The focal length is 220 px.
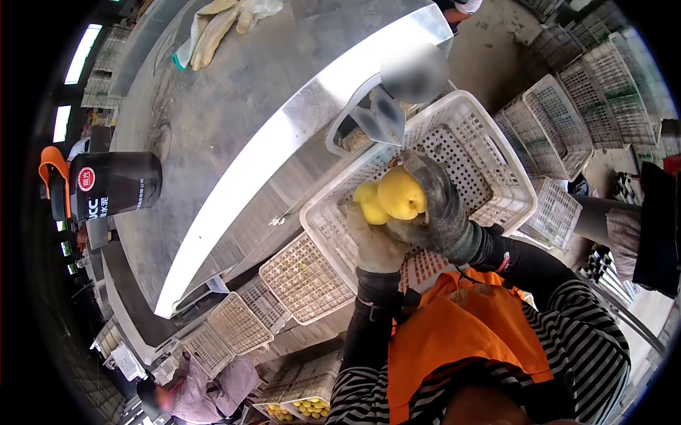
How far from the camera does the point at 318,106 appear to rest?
205 millimetres

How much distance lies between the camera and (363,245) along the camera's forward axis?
31.6 cm

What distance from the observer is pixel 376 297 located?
1.082 feet

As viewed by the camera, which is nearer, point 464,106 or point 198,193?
point 198,193

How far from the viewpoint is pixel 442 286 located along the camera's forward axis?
45.1 centimetres

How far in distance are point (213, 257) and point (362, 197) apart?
0.973m

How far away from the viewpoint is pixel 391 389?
20.2cm

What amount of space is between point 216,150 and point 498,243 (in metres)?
0.400

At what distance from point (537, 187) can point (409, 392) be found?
1.166m

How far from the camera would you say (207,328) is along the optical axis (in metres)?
1.022

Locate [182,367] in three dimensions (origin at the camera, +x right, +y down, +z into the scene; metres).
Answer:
(-1.181, 0.985, 0.813)

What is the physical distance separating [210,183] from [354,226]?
0.684 ft

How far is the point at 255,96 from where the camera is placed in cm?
19.5

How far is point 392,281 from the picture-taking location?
33.1cm

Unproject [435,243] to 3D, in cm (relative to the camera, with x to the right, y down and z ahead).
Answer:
(9.8, 3.1, 27.4)

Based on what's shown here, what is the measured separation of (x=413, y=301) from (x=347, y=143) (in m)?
0.316

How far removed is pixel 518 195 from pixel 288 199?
61.9 centimetres

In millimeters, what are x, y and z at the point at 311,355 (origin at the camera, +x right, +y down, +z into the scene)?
(-436, 1214, 1636)

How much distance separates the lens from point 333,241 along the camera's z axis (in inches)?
22.94
